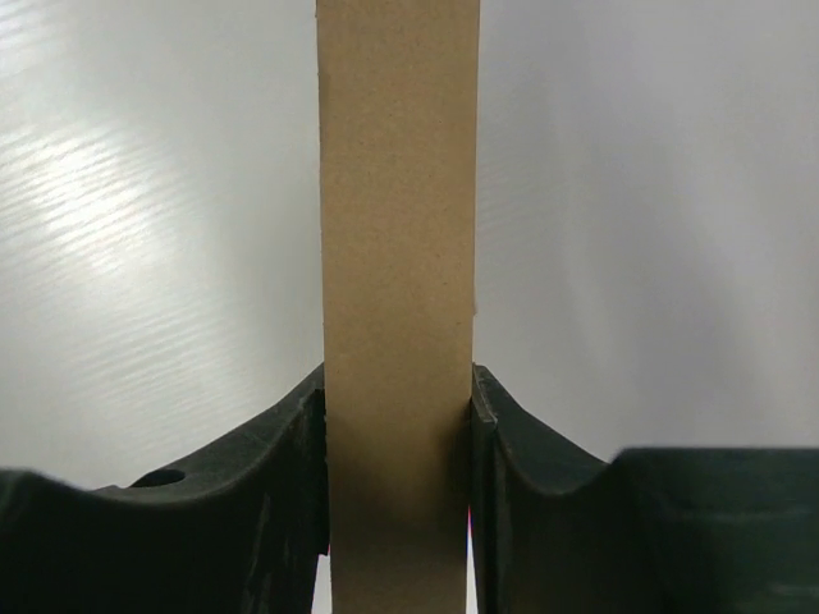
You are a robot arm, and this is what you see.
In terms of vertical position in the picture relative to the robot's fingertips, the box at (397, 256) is further up.
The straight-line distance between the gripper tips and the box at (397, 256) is 5.1 centimetres.
